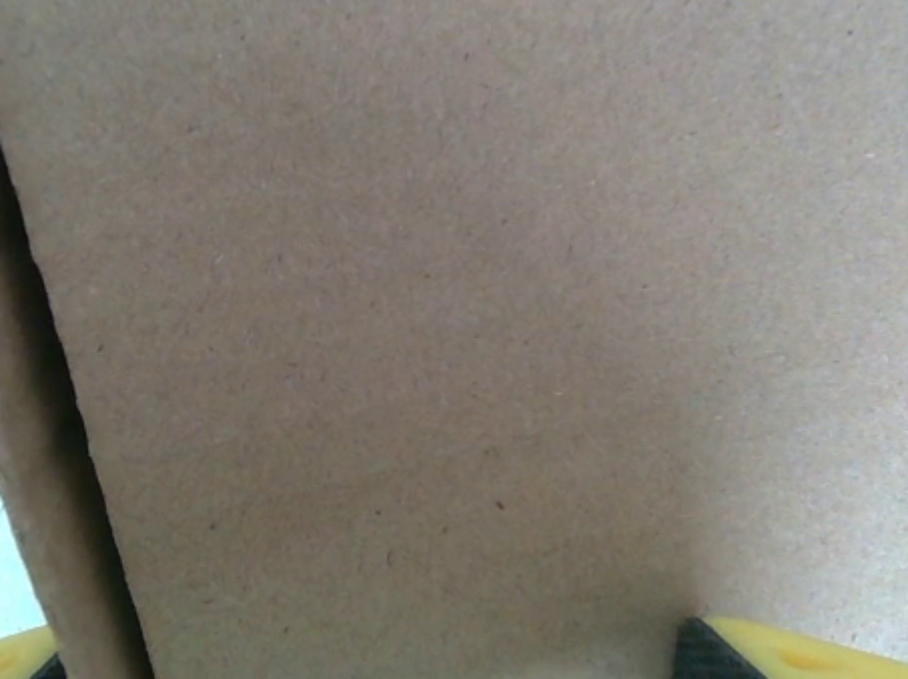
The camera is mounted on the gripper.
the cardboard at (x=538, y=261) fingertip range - 5.0 centimeters
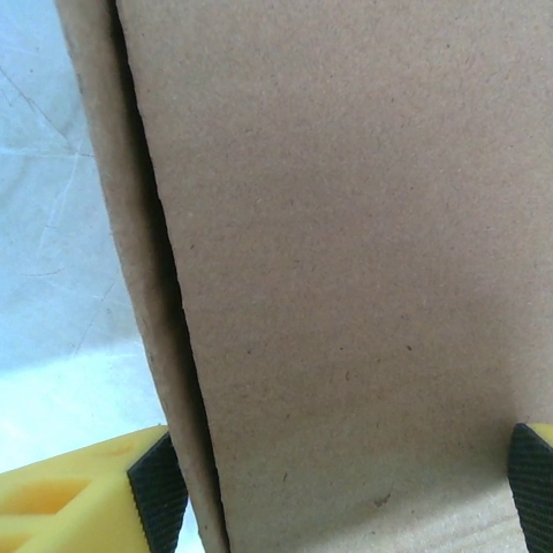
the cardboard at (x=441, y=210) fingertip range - 5.2 centimeters
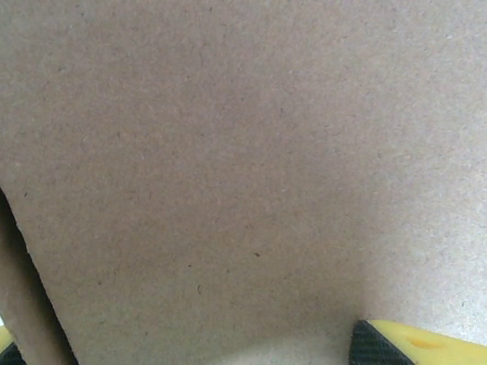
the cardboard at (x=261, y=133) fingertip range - 4.9 centimeters
